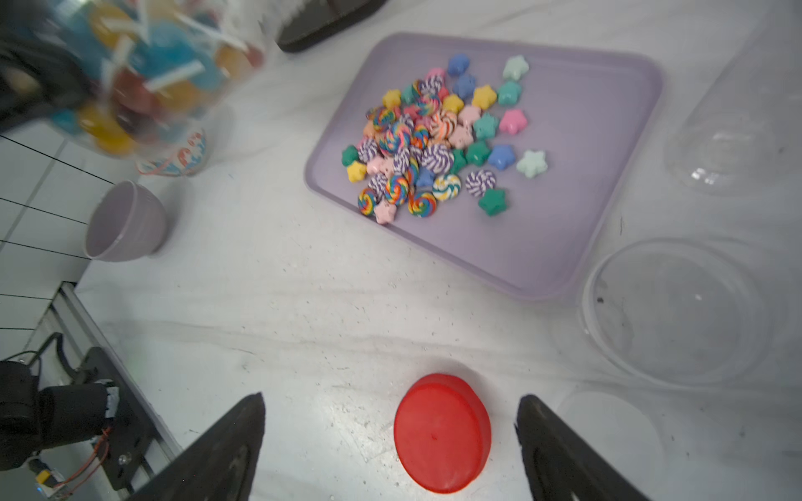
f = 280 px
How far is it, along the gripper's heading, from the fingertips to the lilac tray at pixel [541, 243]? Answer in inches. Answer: 6.0 inches
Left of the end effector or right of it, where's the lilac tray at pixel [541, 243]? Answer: right
